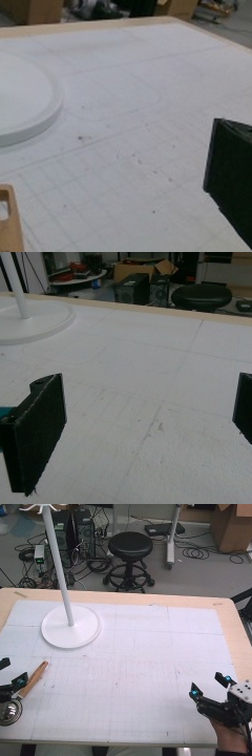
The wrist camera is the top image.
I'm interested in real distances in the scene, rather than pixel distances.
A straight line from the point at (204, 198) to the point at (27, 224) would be 0.15 meters long.
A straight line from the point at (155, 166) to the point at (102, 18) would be 2.39 meters long.
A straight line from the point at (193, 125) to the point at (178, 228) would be 0.16 meters long.
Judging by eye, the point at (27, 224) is 0.22 meters from the camera.
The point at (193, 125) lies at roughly 0.40 meters from the camera.
